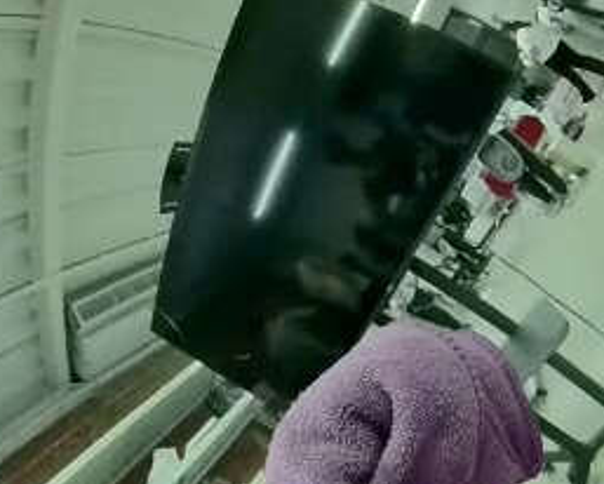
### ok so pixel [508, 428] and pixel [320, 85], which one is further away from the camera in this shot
pixel [320, 85]

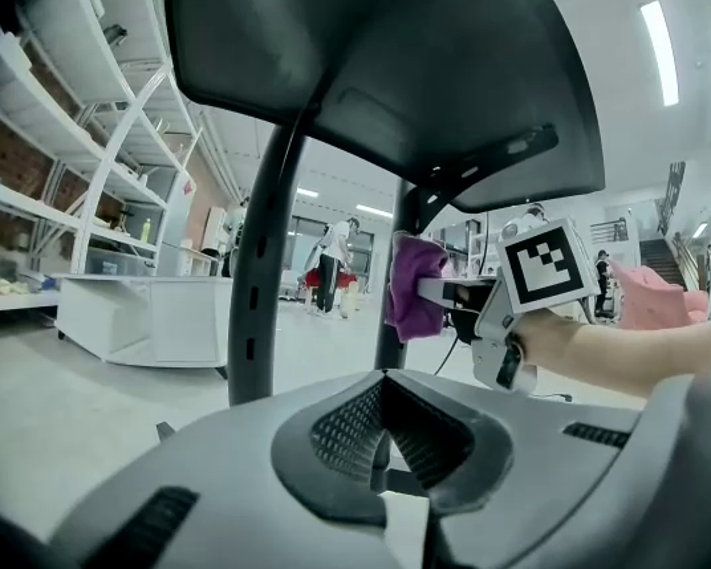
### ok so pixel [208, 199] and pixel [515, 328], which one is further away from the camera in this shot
pixel [208, 199]

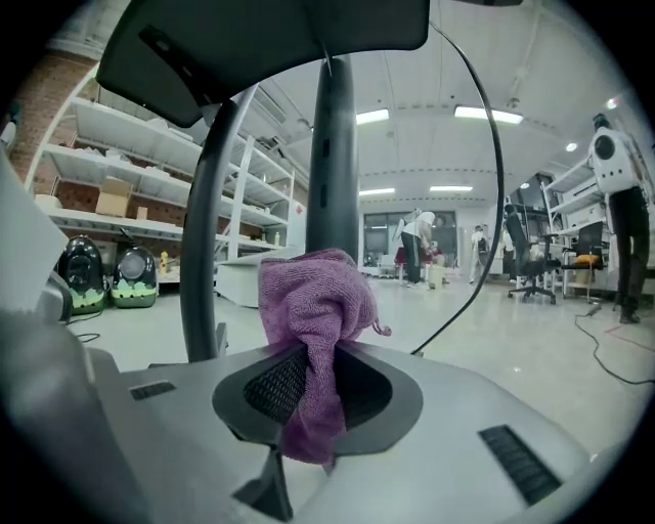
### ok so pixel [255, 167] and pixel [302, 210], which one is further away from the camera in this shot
pixel [302, 210]

